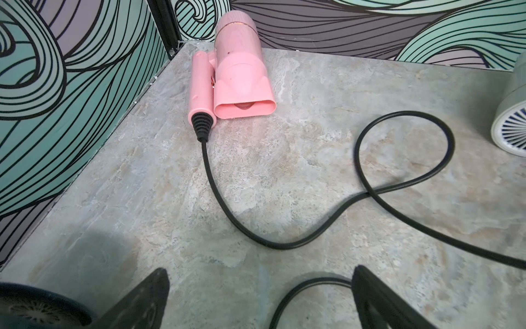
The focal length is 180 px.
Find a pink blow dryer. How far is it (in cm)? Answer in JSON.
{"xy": [229, 94], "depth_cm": 20.9}
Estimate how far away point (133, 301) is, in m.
0.069
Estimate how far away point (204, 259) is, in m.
0.160
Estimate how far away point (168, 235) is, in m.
0.172
